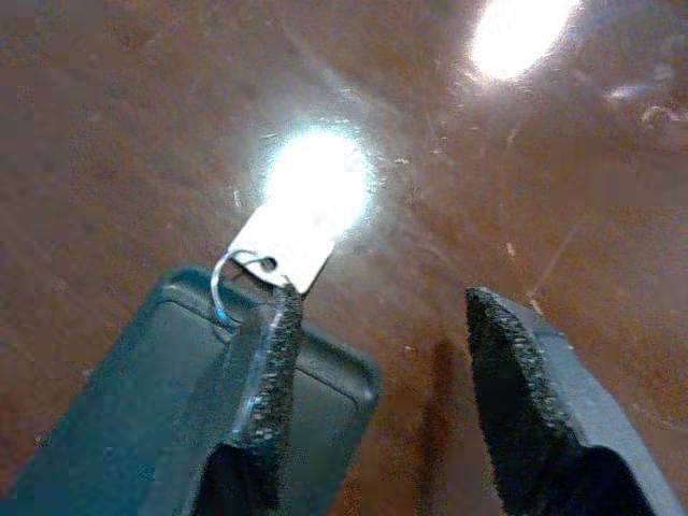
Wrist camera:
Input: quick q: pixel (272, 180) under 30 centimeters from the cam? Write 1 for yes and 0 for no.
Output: 1
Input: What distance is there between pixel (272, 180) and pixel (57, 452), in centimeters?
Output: approx. 8 centimeters
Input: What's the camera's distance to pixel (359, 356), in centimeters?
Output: approx. 11 centimeters
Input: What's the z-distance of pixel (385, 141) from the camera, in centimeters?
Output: approx. 14 centimeters
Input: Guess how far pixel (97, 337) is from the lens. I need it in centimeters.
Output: approx. 10 centimeters
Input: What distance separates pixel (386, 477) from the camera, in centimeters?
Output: approx. 10 centimeters
